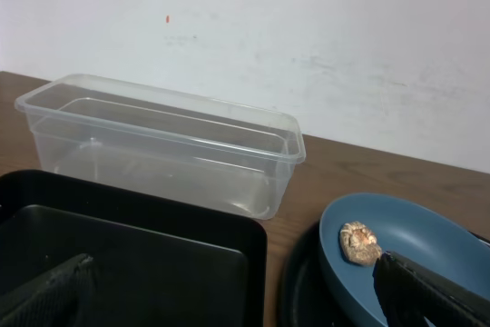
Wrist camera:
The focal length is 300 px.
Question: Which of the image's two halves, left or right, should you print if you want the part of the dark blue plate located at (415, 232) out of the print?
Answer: Left

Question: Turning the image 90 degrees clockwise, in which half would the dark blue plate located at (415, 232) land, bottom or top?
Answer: Bottom

